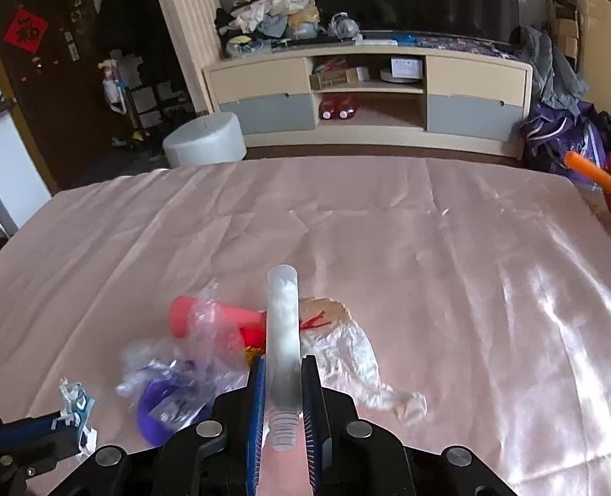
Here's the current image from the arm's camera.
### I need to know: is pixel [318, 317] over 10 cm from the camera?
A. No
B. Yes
B

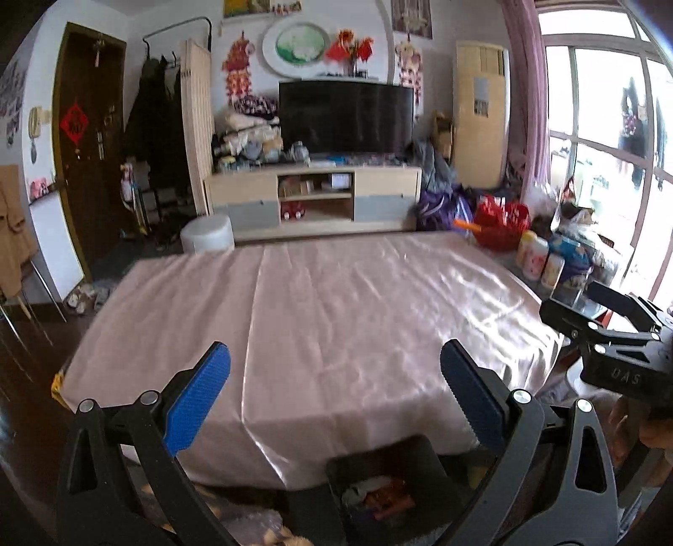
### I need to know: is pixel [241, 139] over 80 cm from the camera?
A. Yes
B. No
A

